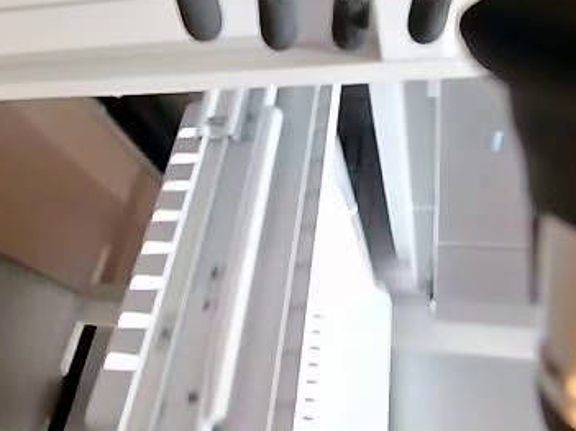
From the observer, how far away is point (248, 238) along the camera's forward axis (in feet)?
1.24

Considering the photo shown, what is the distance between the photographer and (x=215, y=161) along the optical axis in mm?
434

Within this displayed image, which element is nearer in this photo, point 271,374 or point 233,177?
point 271,374

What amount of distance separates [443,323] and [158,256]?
0.69 meters

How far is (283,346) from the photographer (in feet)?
1.07

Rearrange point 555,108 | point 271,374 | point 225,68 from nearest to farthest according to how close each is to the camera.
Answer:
point 555,108, point 271,374, point 225,68

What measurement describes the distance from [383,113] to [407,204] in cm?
17.3

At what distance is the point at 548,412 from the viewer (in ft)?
0.33

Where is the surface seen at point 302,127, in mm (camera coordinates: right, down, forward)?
(13, -76, 436)

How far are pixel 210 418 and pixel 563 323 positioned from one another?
268 millimetres

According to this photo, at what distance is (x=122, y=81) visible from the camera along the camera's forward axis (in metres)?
0.40

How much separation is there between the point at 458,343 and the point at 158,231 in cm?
70.0

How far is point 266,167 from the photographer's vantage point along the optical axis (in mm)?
414

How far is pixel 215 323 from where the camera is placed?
0.34 metres

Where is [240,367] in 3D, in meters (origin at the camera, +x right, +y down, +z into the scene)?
(-0.029, 0.094, 0.329)

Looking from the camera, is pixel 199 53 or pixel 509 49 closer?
pixel 509 49

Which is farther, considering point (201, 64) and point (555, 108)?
point (201, 64)

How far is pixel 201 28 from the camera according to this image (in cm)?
16.0

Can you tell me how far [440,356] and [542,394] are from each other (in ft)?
2.93

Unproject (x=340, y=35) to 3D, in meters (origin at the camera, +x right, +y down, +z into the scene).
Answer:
(0.019, -0.065, 0.180)

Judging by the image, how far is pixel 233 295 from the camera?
0.35m

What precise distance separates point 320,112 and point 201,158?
0.358ft

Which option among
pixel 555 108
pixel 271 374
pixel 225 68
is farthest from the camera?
pixel 225 68
